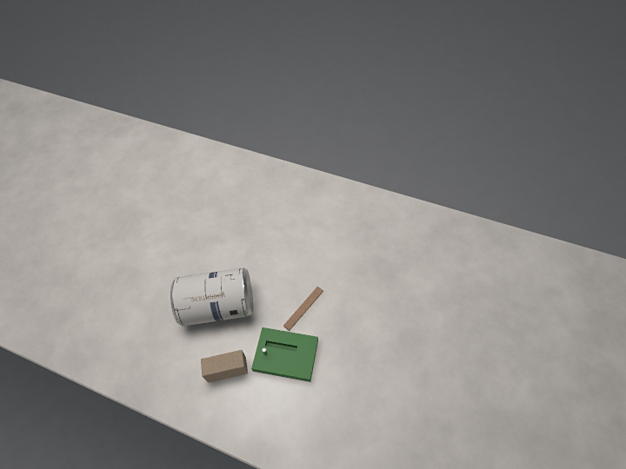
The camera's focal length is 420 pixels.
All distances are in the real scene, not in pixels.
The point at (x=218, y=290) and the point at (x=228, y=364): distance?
103 mm
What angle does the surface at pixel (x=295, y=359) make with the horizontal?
0°
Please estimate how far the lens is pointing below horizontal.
57°
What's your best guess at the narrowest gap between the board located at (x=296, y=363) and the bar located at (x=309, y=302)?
5 mm
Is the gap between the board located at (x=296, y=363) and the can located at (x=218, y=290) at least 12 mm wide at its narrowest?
yes
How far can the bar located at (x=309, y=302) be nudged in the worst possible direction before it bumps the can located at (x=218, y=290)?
50 mm
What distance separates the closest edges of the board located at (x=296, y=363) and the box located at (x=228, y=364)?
7 mm
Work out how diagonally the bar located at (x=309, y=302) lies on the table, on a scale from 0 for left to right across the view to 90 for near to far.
51°
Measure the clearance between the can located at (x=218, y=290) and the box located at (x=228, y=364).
51 mm
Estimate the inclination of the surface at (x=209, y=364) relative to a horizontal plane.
0°
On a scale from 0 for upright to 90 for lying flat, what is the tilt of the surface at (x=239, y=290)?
69°
